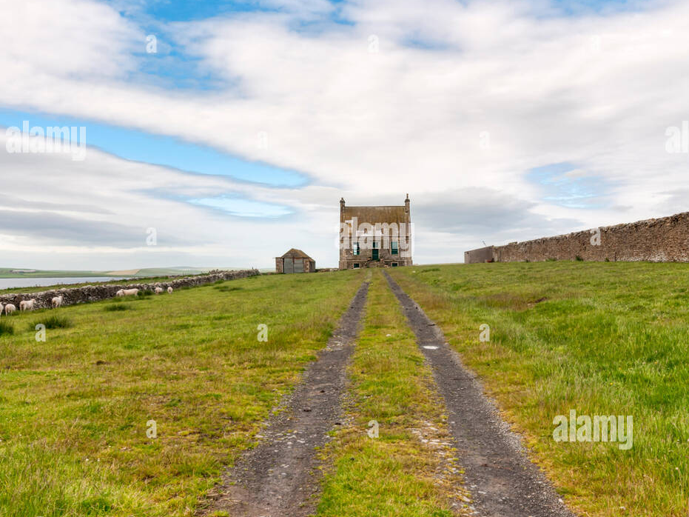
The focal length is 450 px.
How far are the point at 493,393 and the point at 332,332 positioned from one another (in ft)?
30.9

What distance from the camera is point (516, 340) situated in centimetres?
1347

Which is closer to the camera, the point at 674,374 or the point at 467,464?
the point at 467,464

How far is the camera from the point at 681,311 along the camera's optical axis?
1327 centimetres

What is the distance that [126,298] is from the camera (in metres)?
40.8

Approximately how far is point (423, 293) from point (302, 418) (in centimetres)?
2389

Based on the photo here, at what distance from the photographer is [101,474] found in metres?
6.00

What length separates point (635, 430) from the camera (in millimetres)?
6376

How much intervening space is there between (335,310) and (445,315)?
6.54 metres

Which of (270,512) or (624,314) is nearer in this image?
(270,512)

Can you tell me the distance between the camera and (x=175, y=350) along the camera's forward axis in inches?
597

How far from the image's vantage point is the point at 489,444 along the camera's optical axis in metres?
6.84

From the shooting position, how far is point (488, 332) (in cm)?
1479

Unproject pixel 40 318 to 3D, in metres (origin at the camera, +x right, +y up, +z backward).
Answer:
(-17.23, -3.50, -26.60)

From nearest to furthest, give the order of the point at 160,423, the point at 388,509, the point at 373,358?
the point at 388,509, the point at 160,423, the point at 373,358

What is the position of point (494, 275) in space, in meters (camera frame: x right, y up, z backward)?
(14.25, -1.63, -41.24)

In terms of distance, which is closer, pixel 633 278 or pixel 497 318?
pixel 497 318

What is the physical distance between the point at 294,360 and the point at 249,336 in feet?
13.4

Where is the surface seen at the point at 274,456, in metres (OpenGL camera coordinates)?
(-1.05, -3.04, -6.81)

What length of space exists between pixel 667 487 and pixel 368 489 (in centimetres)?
341

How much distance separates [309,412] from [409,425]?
2.17m

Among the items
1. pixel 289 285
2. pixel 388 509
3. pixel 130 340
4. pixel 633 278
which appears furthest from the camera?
pixel 289 285

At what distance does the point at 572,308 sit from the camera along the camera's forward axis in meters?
16.7
